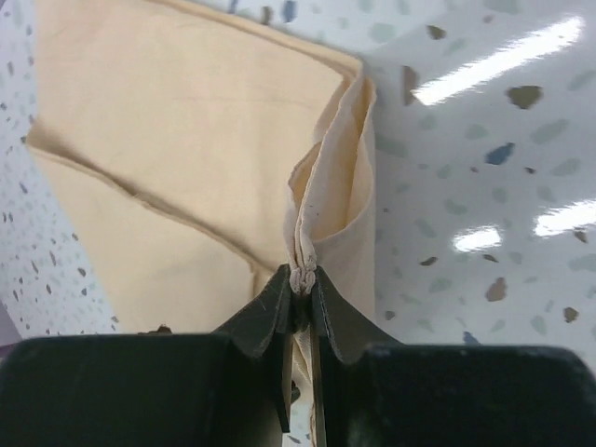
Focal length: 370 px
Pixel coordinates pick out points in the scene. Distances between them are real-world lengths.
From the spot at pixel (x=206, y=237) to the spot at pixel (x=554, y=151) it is 0.321 m.
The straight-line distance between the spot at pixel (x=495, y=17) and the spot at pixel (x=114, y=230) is 0.466 m.
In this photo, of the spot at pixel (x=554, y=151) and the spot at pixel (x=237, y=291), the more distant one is the spot at pixel (x=237, y=291).
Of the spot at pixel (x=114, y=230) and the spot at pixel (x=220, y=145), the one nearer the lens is the spot at pixel (x=220, y=145).
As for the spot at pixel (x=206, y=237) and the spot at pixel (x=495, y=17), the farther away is the spot at pixel (x=206, y=237).
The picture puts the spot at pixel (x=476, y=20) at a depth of 0.228 m.
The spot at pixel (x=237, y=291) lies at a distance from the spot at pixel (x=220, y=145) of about 0.158 m.
